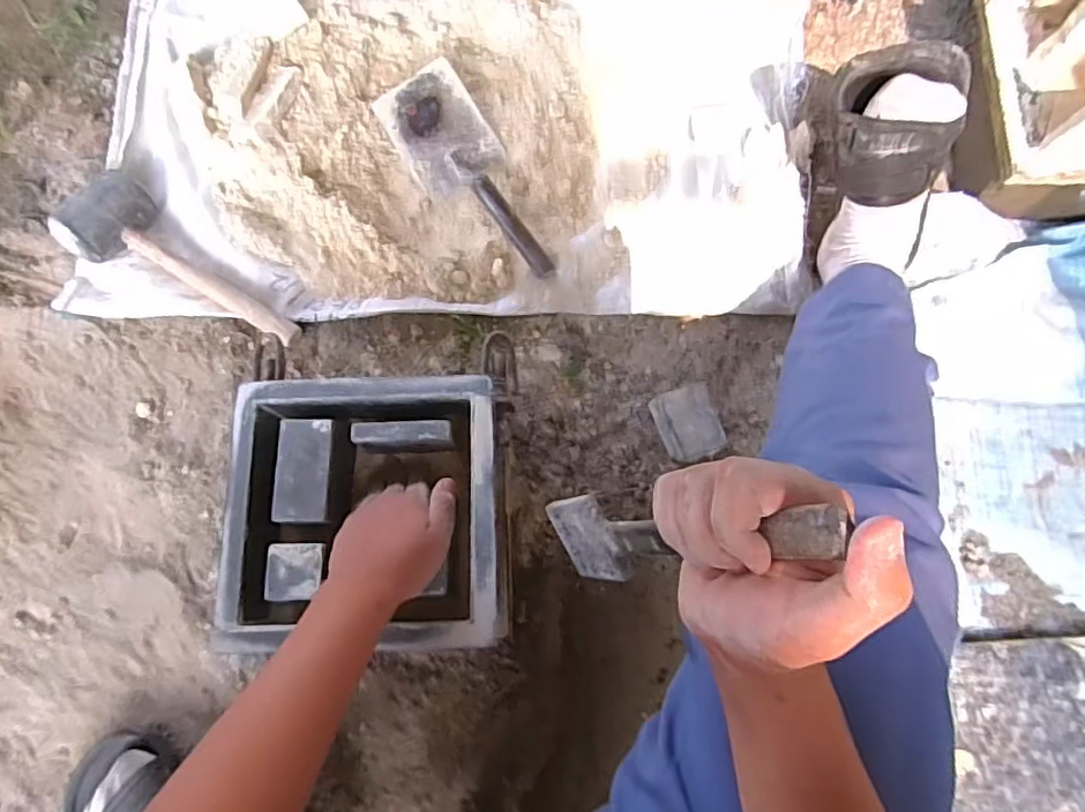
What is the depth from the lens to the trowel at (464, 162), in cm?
76.4
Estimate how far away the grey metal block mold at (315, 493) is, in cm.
61.8
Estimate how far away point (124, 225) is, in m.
0.690
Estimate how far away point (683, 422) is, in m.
0.691
